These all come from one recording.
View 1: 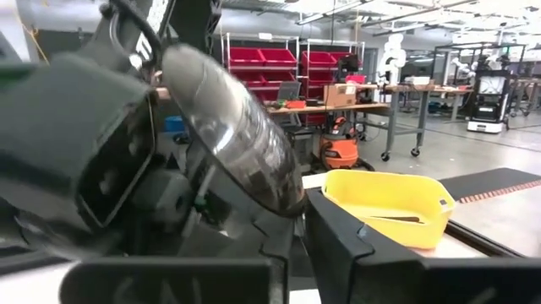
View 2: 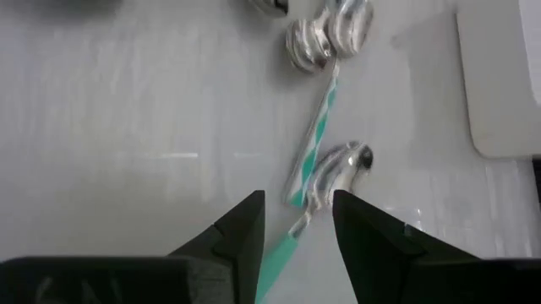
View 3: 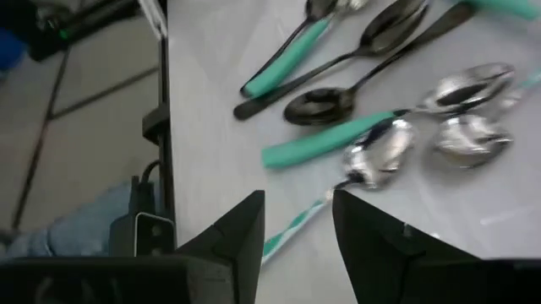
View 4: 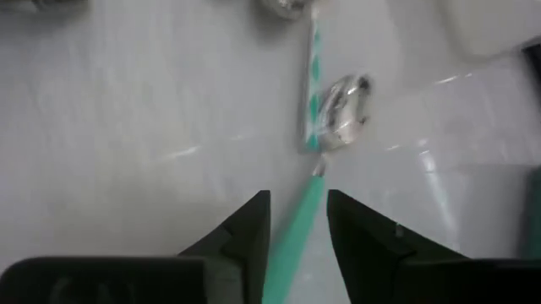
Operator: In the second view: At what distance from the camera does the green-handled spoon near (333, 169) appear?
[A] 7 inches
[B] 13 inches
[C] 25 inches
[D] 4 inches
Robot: [A] 7 inches
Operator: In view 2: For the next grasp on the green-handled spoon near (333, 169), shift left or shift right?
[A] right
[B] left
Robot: [A] right
